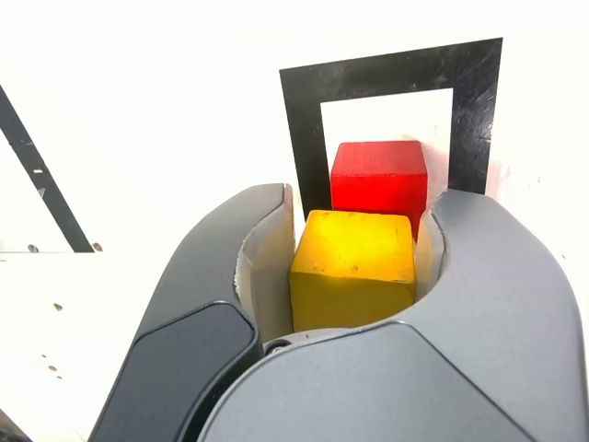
> Camera distance of the red cube at (379, 178)? Roughly is fine. Tell me briefly.
Around 15 centimeters.
> Does the narrow black strip at (39, 174) appear closer to the camera than pixel (547, 142) in this picture? (Y/N)
N
> Work out which of pixel (408, 48) and pixel (107, 244) is closer to the camera. Answer in a sentence.
Pretty sure it's pixel (408, 48).
> Distance of pixel (73, 230) from the lens? Roughly is fine. Answer in a sentence.
The camera is 27 centimeters from pixel (73, 230).
